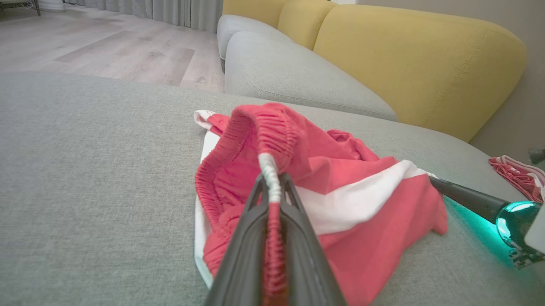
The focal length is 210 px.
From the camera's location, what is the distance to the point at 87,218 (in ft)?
0.444

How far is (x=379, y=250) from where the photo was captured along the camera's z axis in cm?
14.6

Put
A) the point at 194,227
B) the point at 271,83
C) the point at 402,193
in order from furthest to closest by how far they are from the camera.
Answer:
the point at 271,83 → the point at 402,193 → the point at 194,227

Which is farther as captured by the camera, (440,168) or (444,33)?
(444,33)

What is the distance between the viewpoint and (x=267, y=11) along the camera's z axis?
7.769ft

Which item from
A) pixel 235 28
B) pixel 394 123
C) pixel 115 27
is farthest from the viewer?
pixel 115 27

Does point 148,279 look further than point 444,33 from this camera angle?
No

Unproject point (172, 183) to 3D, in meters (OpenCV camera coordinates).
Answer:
(-0.083, 0.018, 0.173)

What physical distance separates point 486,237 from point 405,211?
14.6cm

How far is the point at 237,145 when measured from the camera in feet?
0.452

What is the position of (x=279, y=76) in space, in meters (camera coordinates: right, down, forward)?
(0.023, -0.262, 0.634)

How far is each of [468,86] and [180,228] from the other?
87.4 cm

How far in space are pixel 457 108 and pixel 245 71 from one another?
2.319 feet

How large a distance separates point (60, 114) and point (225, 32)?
1747 millimetres

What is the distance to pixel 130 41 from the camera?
1.779 m

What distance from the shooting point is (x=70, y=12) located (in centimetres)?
216.2

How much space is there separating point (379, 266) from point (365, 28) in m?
1.193

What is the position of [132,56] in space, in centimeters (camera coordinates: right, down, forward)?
(-101.8, -77.1, 147.6)

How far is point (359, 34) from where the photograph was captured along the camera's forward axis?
103.7cm

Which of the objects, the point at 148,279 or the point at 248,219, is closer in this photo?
the point at 248,219

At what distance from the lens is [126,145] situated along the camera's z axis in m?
0.194

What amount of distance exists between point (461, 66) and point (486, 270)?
2.230ft

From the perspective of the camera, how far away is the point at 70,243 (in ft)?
0.398
